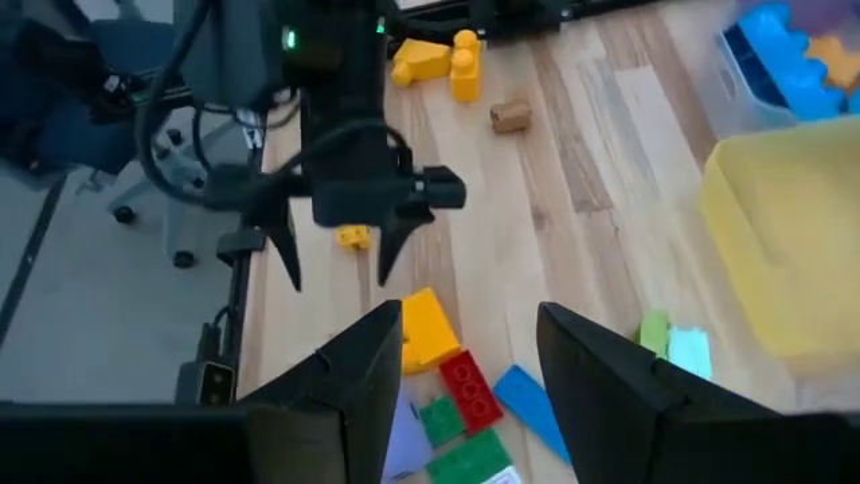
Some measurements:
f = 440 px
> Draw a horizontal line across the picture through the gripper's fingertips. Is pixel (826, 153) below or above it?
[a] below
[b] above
b
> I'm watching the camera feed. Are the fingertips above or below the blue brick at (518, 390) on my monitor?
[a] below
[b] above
b
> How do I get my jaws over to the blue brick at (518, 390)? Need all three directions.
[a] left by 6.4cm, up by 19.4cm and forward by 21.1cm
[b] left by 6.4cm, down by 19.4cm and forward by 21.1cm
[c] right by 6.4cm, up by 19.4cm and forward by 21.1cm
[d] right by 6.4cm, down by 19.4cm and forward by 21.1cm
d
